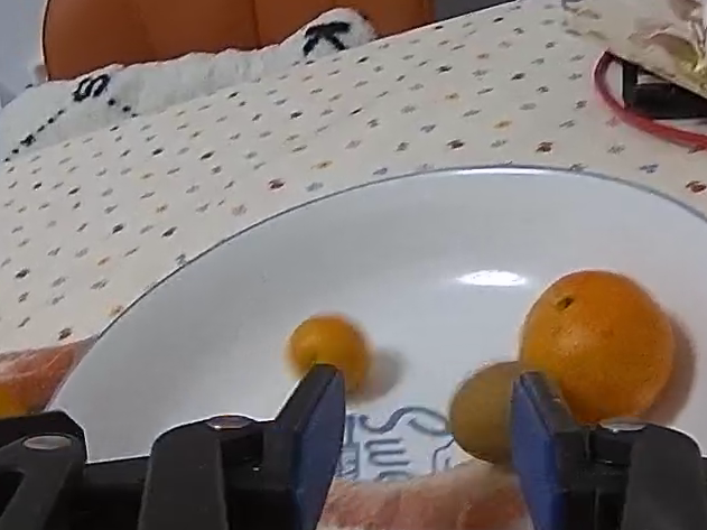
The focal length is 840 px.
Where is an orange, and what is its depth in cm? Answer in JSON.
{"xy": [596, 334], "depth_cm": 20.2}
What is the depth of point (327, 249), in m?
0.287
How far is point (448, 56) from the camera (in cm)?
48.9
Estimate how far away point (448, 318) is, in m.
0.268
